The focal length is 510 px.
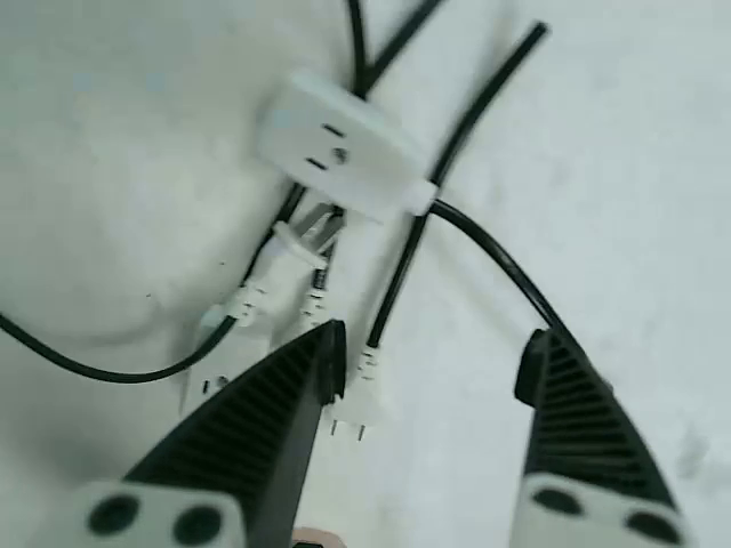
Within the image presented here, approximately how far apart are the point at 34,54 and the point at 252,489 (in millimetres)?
168

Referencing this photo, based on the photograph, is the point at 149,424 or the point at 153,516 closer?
the point at 153,516

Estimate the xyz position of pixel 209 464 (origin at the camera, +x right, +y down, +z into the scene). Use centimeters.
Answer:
(-2.7, 3.1, 8.5)

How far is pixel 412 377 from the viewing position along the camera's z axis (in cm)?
22.6

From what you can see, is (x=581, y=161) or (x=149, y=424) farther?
(x=149, y=424)

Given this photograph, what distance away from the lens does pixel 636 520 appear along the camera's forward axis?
7.1 cm

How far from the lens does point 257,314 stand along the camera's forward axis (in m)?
0.211

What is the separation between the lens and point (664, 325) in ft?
0.698

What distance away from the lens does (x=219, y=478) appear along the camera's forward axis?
8.2 cm

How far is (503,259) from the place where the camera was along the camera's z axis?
197 millimetres

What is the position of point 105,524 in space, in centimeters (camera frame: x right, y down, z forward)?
(-3.7, 3.4, 7.0)

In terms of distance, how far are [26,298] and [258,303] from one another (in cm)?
9.5

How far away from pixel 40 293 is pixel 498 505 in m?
0.230

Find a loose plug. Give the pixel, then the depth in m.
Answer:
(363, 402), 0.225 m

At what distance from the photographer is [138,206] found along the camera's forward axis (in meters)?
0.194

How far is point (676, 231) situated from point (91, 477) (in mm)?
286

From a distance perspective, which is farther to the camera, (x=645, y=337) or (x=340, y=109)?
(x=645, y=337)

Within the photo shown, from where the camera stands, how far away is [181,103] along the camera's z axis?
0.582 feet
